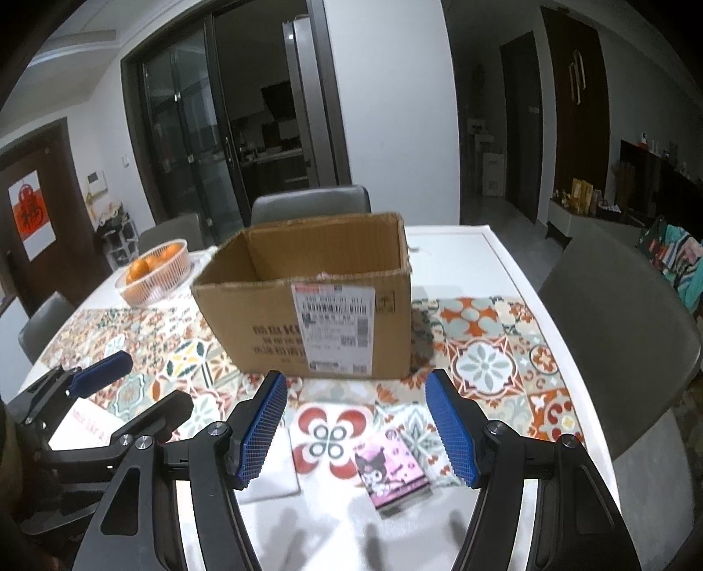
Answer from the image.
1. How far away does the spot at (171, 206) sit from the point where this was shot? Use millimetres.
The spot at (171, 206) lies at roughly 1648 millimetres from the camera.
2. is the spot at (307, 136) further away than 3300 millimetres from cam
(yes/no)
no
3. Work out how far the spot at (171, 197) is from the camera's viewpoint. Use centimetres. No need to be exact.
In camera coordinates, the spot at (171, 197) has a depth of 160 centimetres.
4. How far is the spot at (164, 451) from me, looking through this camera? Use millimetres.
The spot at (164, 451) lies at roughly 62 millimetres from the camera.
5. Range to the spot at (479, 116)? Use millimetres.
The distance between the lens and the spot at (479, 116) is 2667 millimetres.
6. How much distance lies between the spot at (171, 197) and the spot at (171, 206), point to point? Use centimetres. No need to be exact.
The distance separating the spot at (171, 197) and the spot at (171, 206) is roughly 8 centimetres.
